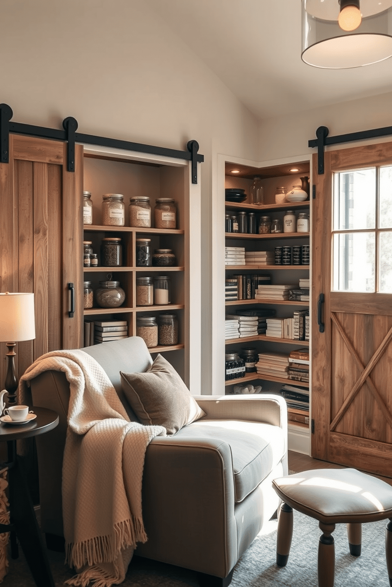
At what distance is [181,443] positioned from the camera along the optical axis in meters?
2.25

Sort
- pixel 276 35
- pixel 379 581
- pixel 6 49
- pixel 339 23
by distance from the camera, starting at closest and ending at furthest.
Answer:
pixel 339 23
pixel 379 581
pixel 6 49
pixel 276 35

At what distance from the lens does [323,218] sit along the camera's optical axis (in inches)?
147

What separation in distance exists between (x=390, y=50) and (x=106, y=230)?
2052 mm

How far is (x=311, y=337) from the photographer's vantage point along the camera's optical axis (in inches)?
150

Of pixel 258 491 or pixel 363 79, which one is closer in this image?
pixel 258 491

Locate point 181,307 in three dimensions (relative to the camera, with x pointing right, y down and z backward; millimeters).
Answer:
(-94, 94, -3732)

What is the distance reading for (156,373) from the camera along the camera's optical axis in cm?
279

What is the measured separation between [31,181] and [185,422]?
1.48 metres

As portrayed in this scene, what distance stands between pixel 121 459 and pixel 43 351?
95 centimetres

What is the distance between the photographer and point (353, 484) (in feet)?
7.61

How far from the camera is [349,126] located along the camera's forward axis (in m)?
3.63

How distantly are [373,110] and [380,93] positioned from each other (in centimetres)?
10

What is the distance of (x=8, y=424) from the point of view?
230 centimetres

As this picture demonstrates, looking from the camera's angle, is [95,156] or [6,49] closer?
[6,49]

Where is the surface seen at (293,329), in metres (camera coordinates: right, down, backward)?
(0.71, 0.26, -4.08)

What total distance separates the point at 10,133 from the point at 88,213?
635 mm

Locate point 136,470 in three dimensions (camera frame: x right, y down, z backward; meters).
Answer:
(-0.24, 0.72, -2.27)

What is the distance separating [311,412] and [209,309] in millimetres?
1000

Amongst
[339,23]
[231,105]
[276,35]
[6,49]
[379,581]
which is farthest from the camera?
[231,105]

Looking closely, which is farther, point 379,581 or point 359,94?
point 359,94

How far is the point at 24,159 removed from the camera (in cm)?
289

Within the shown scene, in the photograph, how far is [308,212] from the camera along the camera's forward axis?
162 inches
